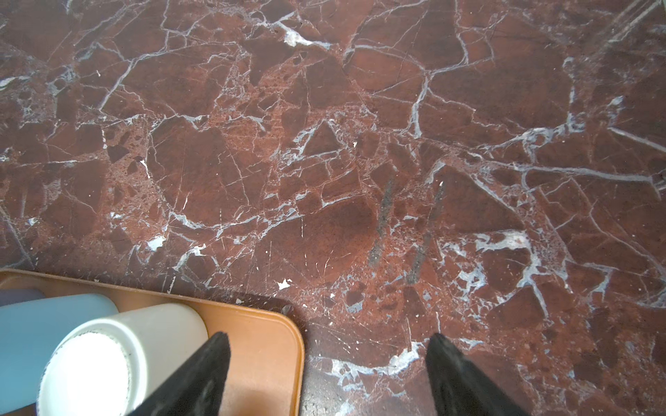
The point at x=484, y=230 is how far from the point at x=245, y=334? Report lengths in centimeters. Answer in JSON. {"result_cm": 26.0}
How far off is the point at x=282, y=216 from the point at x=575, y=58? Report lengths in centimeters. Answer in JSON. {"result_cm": 37.1}
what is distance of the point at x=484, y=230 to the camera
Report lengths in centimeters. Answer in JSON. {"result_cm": 23.7}
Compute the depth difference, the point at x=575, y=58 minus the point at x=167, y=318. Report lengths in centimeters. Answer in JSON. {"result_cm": 5.7}
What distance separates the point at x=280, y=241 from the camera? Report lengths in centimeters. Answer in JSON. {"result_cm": 25.5}
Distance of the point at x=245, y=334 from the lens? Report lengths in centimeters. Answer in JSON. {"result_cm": 23.4}
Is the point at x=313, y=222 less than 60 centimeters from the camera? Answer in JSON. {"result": true}
